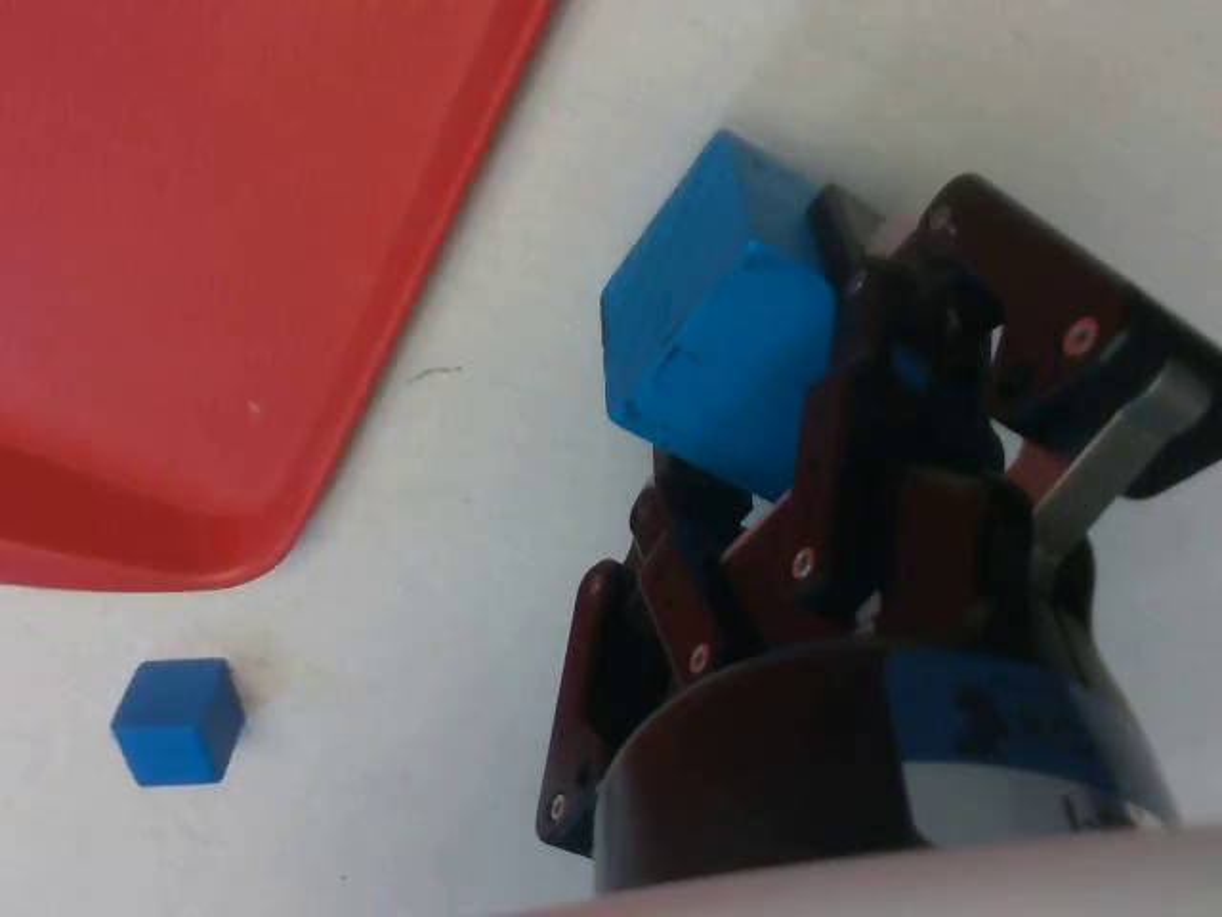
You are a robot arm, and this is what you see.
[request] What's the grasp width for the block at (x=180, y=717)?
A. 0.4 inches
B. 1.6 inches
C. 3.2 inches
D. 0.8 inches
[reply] B.
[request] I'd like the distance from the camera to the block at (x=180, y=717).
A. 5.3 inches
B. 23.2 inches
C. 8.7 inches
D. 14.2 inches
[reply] D.
